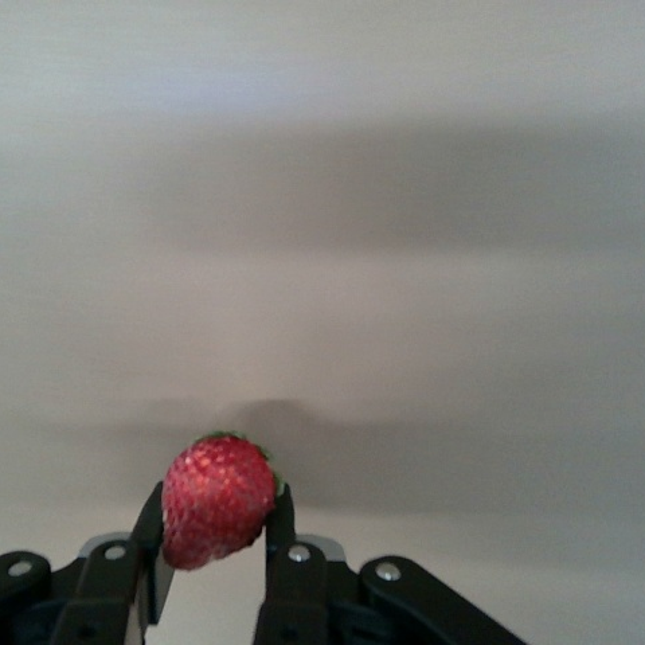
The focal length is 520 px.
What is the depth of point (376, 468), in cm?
16.8
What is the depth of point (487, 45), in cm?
12.2
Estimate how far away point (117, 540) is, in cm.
12.4
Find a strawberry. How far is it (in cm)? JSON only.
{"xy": [221, 484], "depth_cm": 12.7}
